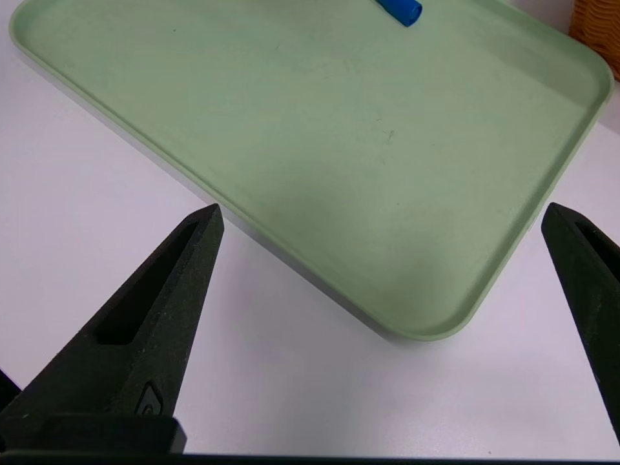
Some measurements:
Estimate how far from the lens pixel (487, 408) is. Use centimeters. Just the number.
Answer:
22.1
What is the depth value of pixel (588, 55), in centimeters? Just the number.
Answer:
30.0
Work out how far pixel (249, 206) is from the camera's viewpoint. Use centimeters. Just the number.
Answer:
27.0
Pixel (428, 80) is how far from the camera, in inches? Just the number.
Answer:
12.0
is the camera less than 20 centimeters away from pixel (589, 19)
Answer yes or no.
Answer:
no
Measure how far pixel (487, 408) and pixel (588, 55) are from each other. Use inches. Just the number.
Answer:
10.6
